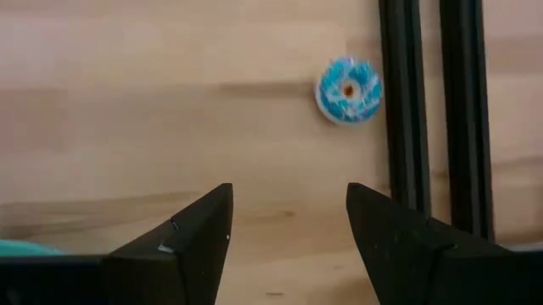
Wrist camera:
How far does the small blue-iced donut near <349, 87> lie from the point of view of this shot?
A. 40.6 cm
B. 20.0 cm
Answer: B
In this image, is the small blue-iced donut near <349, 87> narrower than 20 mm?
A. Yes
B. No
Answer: B
